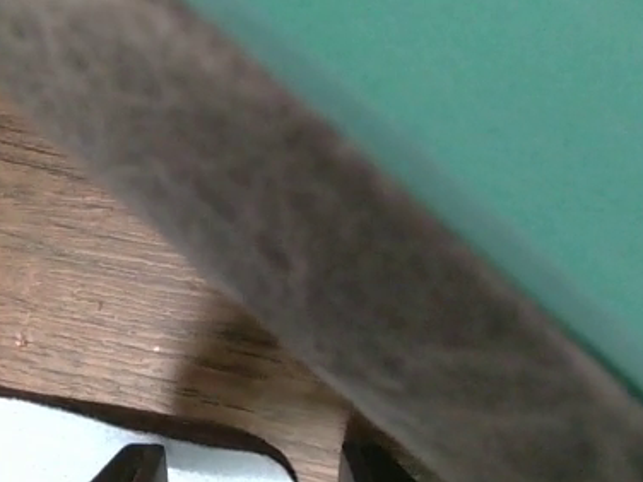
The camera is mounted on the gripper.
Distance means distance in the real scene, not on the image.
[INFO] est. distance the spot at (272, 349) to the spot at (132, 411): 25 millimetres.
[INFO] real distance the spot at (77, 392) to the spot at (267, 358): 31 millimetres.
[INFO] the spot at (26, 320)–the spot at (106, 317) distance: 13 millimetres.
